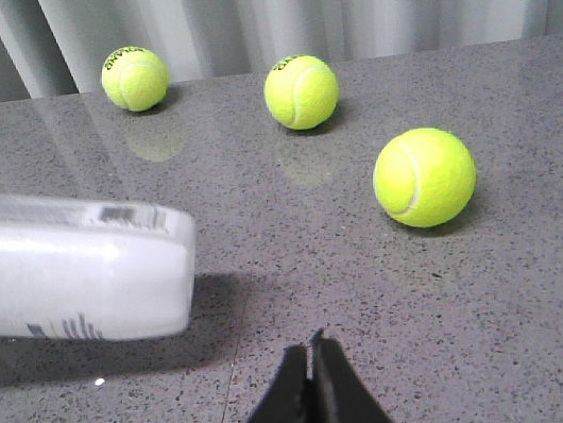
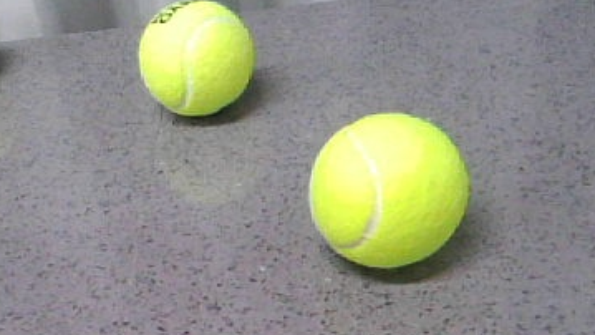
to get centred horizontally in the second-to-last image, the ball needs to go left.
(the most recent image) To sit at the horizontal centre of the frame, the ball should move left.
